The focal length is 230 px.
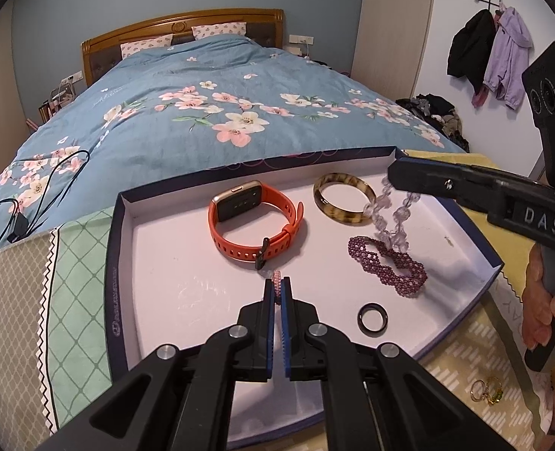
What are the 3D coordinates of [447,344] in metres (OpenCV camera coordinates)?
(0.129, 0.090, 0.123)

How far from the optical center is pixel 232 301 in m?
0.14

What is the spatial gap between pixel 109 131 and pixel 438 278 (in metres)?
0.67

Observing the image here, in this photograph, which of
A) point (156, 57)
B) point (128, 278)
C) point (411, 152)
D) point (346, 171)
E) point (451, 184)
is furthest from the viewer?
point (156, 57)

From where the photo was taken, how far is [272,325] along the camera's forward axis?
86 mm

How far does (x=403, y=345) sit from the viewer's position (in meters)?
0.12

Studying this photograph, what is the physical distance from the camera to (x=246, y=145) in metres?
0.39

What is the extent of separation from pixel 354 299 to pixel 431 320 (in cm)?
6.8

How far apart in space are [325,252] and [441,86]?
1.93 meters

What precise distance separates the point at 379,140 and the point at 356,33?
2318 mm

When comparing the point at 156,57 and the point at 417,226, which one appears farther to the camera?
the point at 156,57

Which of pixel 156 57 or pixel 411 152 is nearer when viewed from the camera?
pixel 411 152

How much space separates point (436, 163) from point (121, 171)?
16.09 inches

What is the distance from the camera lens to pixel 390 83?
167.5 centimetres

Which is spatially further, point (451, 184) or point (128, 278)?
point (128, 278)

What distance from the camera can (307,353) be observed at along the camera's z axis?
0.236 feet

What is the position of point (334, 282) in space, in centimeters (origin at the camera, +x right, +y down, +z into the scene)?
(4.0, 4.0, 15.7)

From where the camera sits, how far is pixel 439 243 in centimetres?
18.9

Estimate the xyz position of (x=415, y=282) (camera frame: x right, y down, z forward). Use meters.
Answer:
(0.108, 0.044, 0.155)

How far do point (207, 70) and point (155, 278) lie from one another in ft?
3.85

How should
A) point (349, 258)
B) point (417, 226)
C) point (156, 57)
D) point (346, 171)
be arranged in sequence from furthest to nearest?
point (156, 57) → point (346, 171) → point (417, 226) → point (349, 258)

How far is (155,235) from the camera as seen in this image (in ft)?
0.56

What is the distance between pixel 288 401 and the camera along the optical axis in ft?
0.34
